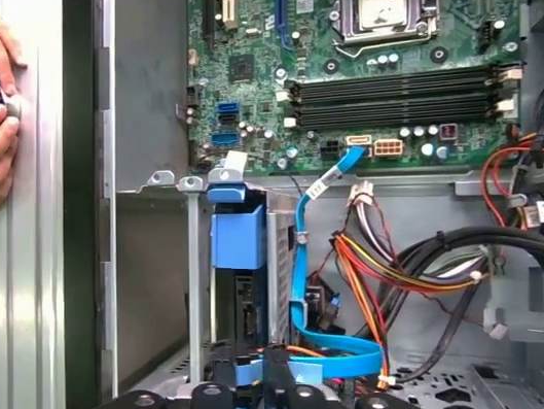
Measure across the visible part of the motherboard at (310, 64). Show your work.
Real span: about 24.1 cm
Edge pixels: (188, 64), (519, 64)
Apparent span = 519 - 188 = 331 px
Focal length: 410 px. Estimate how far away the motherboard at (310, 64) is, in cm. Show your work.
Depth = focal length * real span / apparent span = 410 * 24.1 / 331 = 29.9 cm
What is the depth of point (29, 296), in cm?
43.1
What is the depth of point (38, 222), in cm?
43.1
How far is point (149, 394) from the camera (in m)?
0.110
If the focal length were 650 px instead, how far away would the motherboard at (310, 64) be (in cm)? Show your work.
Depth = focal length * real span / apparent span = 650 * 24.1 / 331 = 47.3 cm
